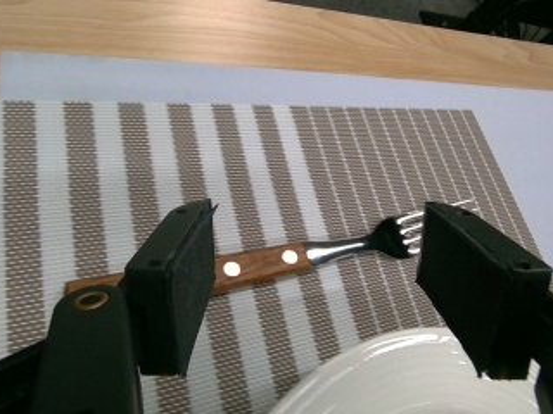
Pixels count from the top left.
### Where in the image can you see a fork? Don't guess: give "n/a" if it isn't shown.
[265, 261]

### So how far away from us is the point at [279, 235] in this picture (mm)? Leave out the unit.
181

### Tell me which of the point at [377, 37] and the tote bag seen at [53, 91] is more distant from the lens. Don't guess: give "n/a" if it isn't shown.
n/a

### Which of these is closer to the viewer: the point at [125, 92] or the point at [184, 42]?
point at [125, 92]

